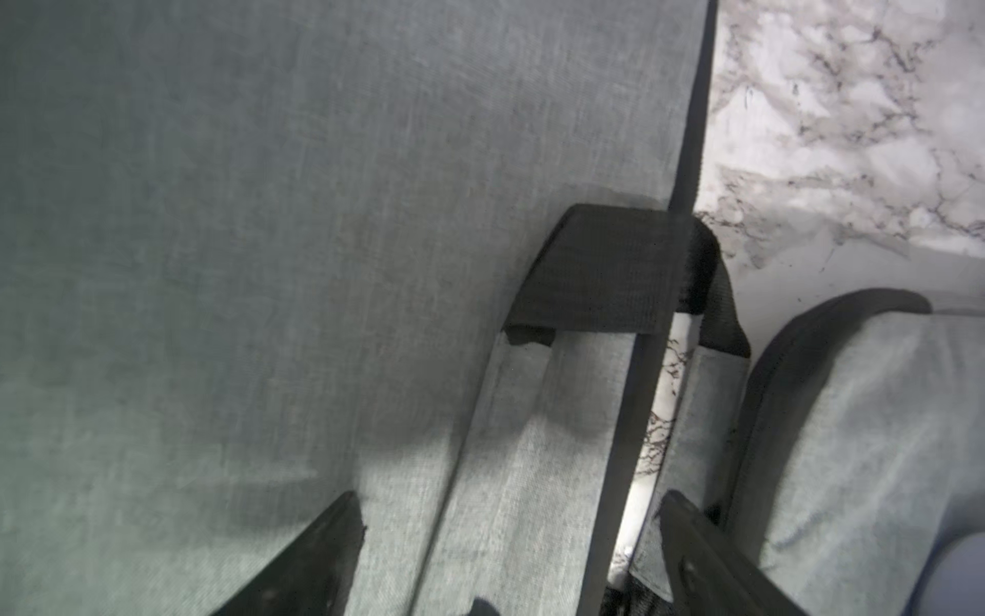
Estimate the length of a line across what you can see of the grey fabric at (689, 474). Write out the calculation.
Physical size ≈ 2.1 cm
Edges: (661, 466), (710, 480)
Apparent size = √((710 - 661)² + (480 - 466)²) = 51 px
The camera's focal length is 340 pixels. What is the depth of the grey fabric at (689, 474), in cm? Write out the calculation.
Depth = focal length · physical size / apparent size = 340 · 2.1 / 51 = 14.0 cm
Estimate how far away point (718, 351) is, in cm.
13.6
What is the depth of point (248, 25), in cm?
8.1
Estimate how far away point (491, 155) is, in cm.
9.4
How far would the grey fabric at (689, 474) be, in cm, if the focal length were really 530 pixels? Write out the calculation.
Depth = focal length · physical size / apparent size = 530 · 2.1 / 51 = 21.8 cm
